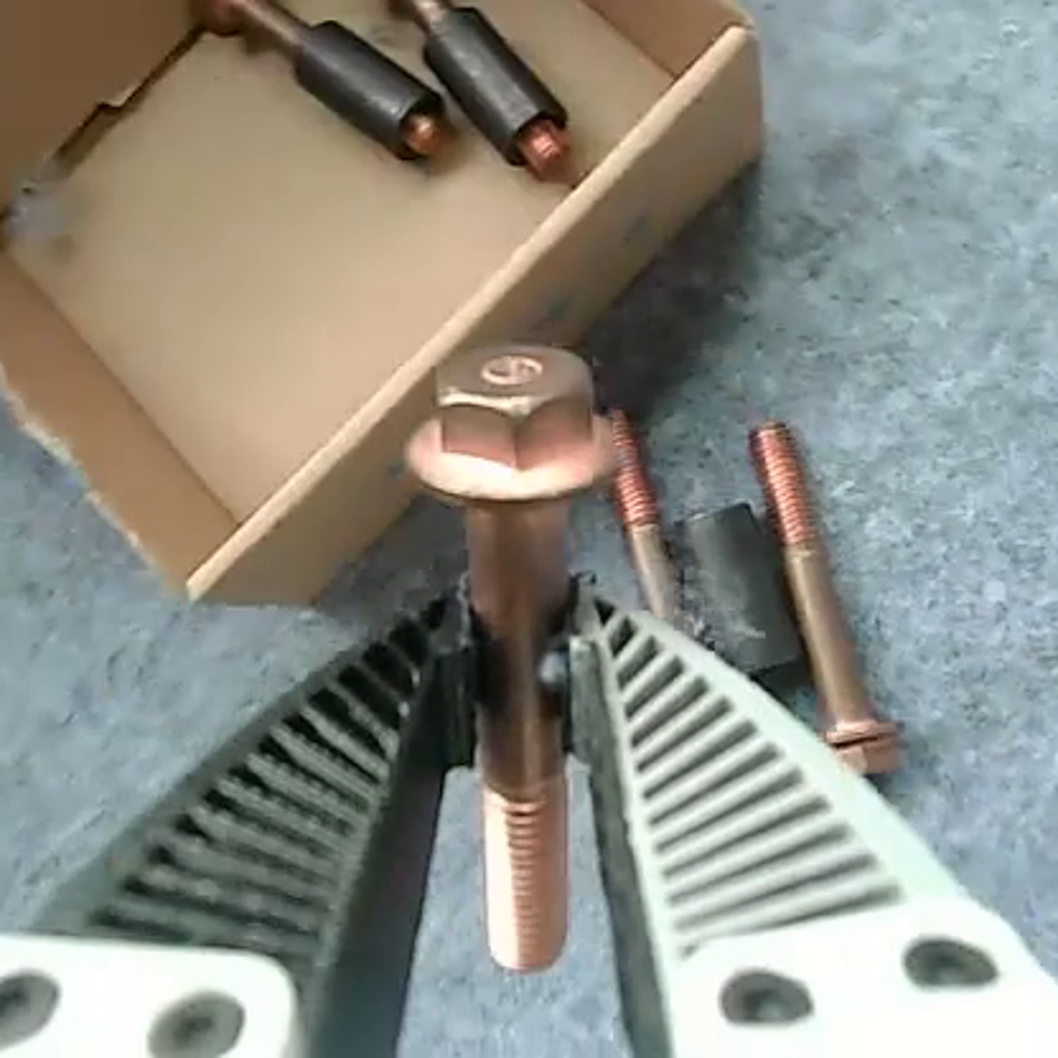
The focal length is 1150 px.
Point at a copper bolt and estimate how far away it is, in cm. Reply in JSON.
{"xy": [507, 436], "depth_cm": 11.1}
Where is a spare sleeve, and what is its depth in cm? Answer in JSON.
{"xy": [736, 586], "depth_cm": 23.2}
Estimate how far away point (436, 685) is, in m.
0.117
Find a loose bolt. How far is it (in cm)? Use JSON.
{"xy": [807, 586], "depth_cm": 23.4}
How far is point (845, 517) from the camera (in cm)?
24.4
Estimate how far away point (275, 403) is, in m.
0.274
